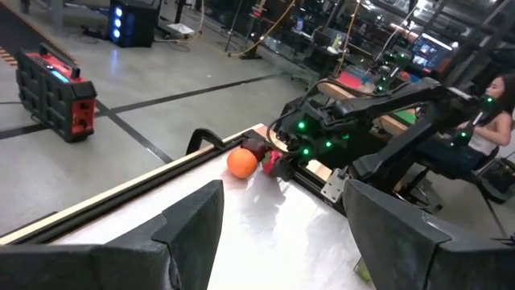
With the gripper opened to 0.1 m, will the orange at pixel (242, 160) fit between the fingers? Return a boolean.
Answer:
true
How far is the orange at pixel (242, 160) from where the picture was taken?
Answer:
0.644 m
